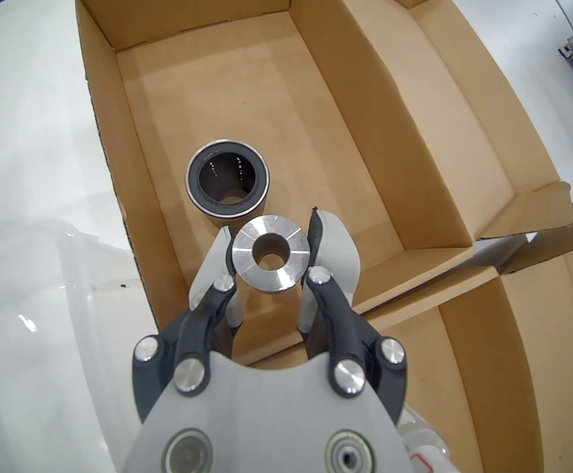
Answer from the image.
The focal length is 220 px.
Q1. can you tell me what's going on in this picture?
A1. a gripper with grey fingers is positioned around a shiny metal ring over an open cardboard box, with a dark-lined cylindrical sleeve sitting nearby and another box beside it.

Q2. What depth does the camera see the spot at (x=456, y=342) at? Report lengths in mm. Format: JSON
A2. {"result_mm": 188}

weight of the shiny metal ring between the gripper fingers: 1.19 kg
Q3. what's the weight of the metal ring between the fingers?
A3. the metal ring weighs 1.19 kg.

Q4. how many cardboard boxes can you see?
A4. two boxes

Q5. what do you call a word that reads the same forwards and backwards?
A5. a palindrome

